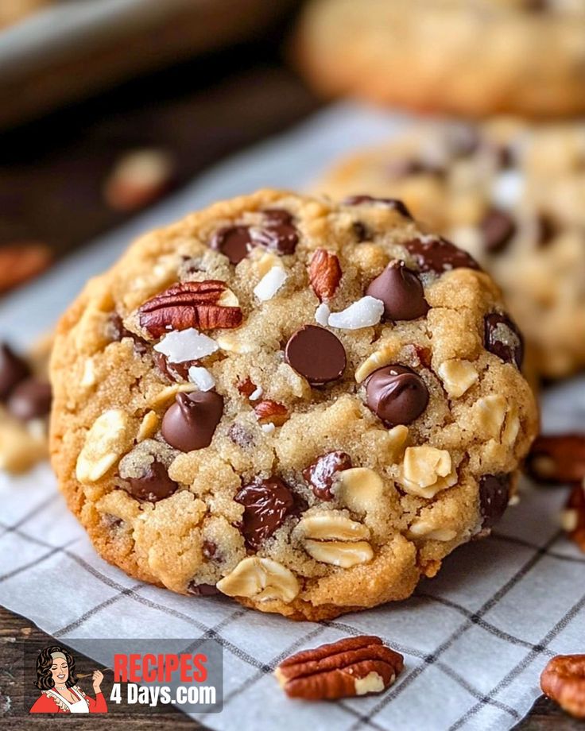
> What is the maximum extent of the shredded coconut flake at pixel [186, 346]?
0.4 inches
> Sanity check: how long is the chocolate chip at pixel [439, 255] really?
0.5 inches
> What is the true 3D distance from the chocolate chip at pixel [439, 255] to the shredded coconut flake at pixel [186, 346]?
1.9 inches
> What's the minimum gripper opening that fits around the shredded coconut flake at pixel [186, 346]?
0.2 inches
